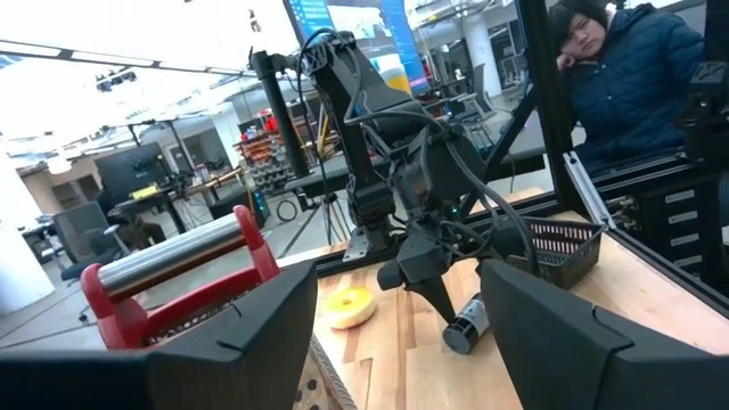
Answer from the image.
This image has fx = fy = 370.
the bottle at column 467, row 325/the person at column 621, row 68 closer to camera = bottle
the point at column 236, row 99 z-depth (metres) = 4.89
nearer the camera, the point at column 416, row 308 or the point at column 35, row 204 = point at column 416, row 308
the point at column 540, row 296 camera depth (metres) = 0.08
the point at column 140, row 31 camera depth (metres) = 4.15
distance from camera to the point at column 596, row 150 (metres) = 1.35
